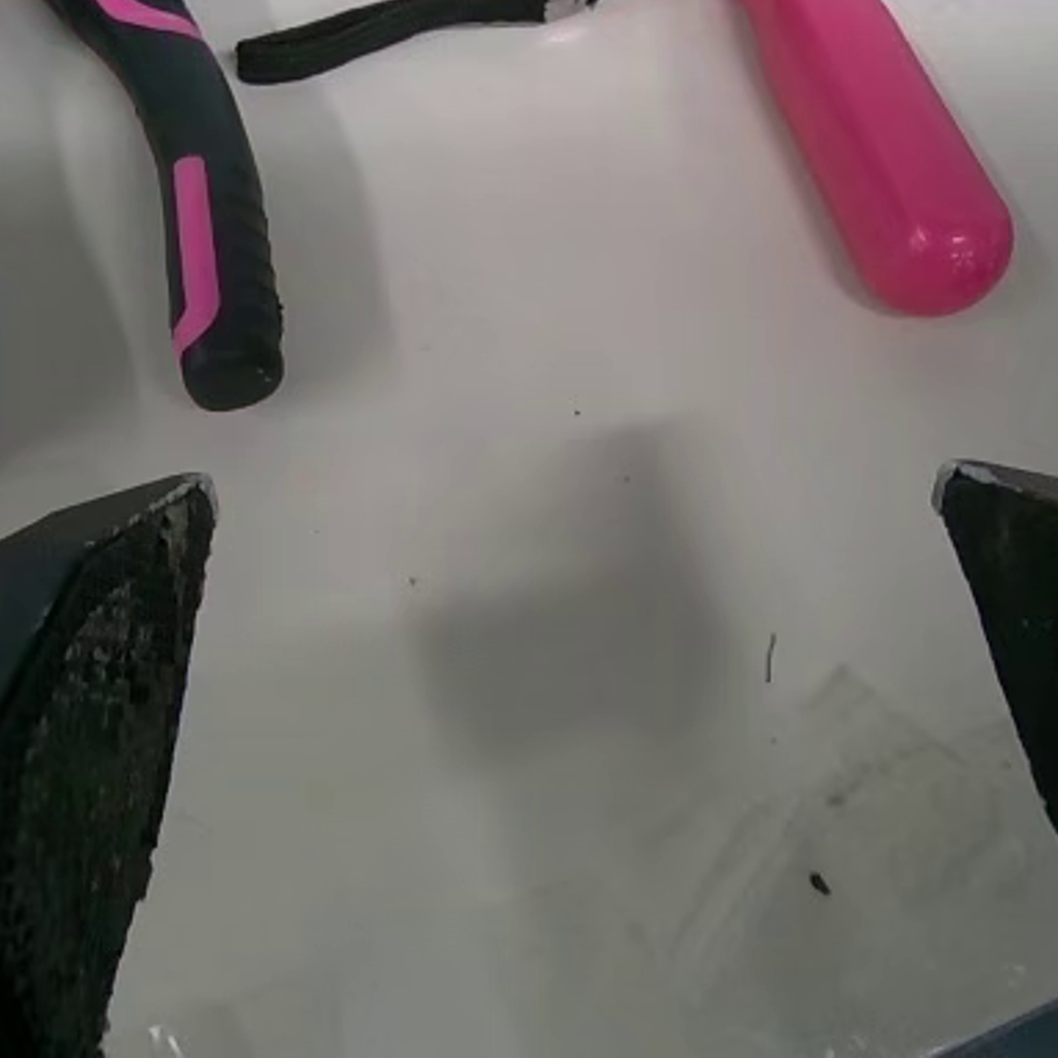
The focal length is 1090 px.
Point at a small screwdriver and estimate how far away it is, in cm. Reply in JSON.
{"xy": [915, 208], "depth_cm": 16.4}
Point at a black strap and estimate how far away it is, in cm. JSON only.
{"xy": [302, 51], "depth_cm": 16.9}
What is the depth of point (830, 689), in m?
0.135
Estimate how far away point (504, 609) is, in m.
0.131
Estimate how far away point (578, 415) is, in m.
0.147
